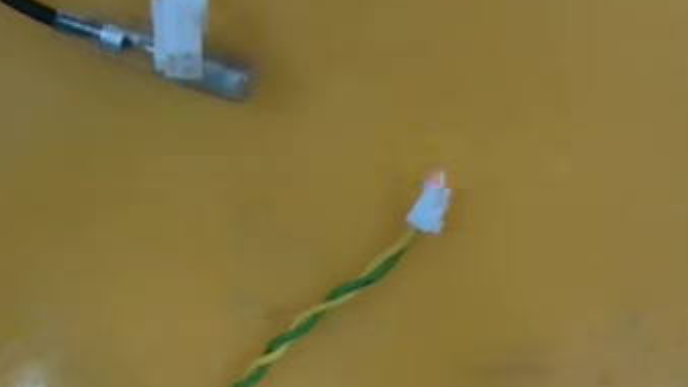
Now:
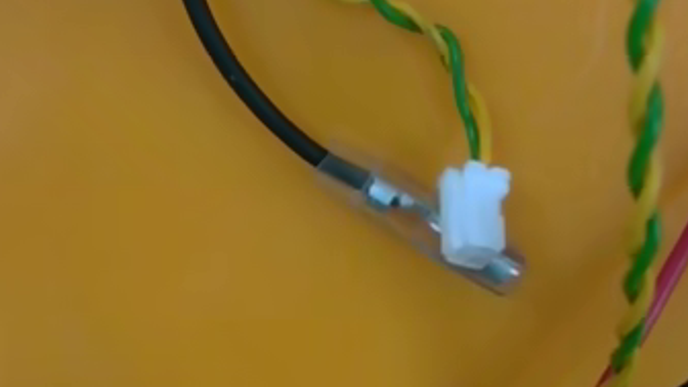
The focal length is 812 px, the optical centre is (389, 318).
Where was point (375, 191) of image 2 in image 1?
[105, 35]
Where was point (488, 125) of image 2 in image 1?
out of view
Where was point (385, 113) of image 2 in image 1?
out of view
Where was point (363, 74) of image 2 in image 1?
out of view
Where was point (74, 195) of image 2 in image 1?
out of view
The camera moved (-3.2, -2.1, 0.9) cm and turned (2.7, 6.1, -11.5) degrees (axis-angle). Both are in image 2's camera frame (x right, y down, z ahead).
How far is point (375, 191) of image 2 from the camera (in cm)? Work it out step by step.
In image 1: (105, 35)
Lens distortion: small
With the camera's turn undone = (105, 35) rotated by (-2.7, -6.1, 11.5) degrees = (71, 6)
Parallax in x = 71 - 375 = -304 px
Pixels from centre = 71 - 389 = -318 px
Depth = (focal length * move right - pixels from centre * move ahead) / parallax = (812 * (-3.2) - (-318) * 0.9) / (-304) = (-2598.4 - (-286.2)) / (-304) = -2312.2 / (-304) = 7.6 cm
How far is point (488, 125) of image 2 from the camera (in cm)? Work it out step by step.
In image 1: out of view, so can't triangulate
Estimated depth ~ 7.7 cm
